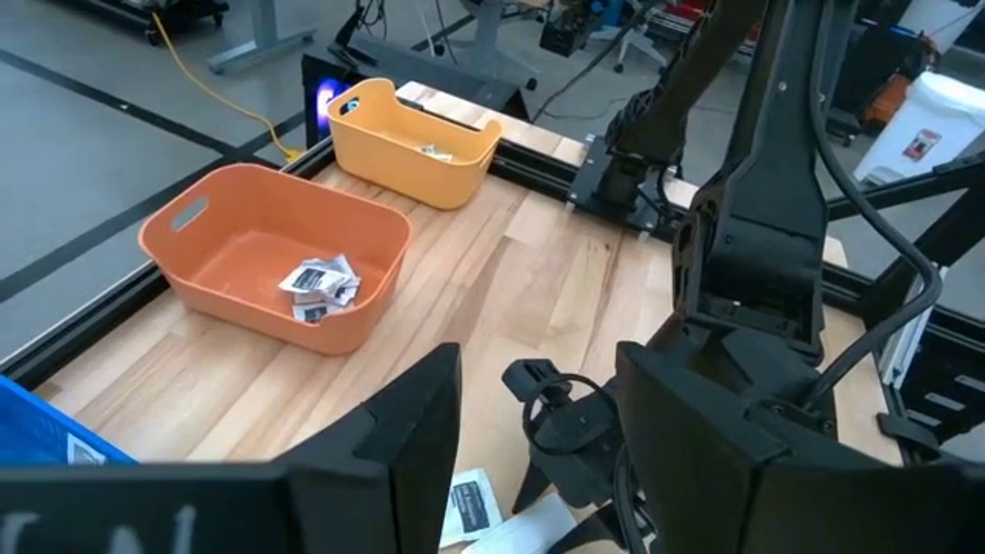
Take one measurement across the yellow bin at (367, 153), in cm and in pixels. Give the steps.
Actual span ≈ 20.8 cm
Edge pixels: (329, 112), (485, 171)
Apparent span = √((485 - 329)² + (171 - 112)²) = 167 px
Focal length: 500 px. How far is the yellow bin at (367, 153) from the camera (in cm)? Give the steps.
Distance = focal length · actual span / apparent span = 500 · 20.8 / 167 = 62.3 cm
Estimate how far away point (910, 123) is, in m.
2.79
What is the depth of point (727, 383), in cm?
23.9
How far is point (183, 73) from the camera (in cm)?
230.8
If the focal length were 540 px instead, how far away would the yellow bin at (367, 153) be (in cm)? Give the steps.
Distance = focal length · actual span / apparent span = 540 · 20.8 / 167 = 67.3 cm
